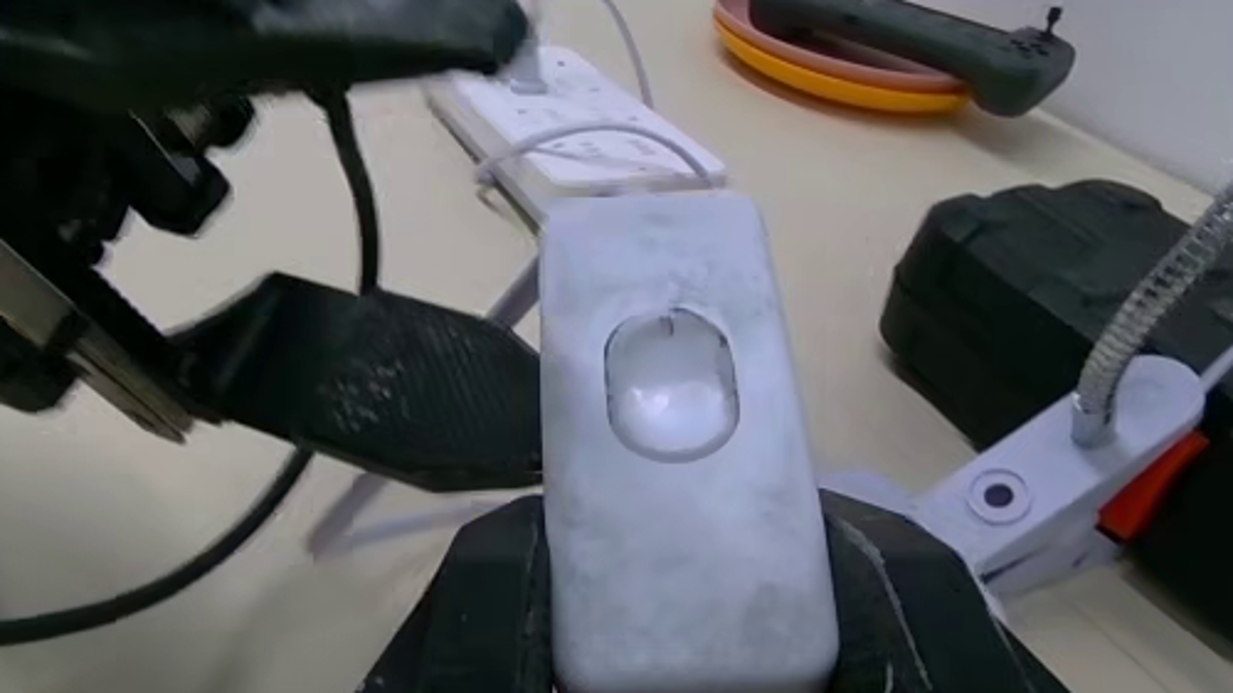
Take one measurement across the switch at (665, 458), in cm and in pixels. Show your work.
True size ≈ 2.4 cm
Endpoints: (546, 465), (807, 450)
Size in pixels = √((807 − 546)² + (465 − 450)²) = 261 px
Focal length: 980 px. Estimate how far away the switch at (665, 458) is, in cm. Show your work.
Depth = focal length × true size / size in pixels = 980 × 2.4 / 261 = 9.0 cm
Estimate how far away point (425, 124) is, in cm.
50.4
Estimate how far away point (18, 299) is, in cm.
12.1
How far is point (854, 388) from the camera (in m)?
0.383
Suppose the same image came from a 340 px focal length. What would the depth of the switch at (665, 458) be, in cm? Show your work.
Depth = focal length × true size / size in pixels = 340 × 2.4 / 261 = 3.1 cm
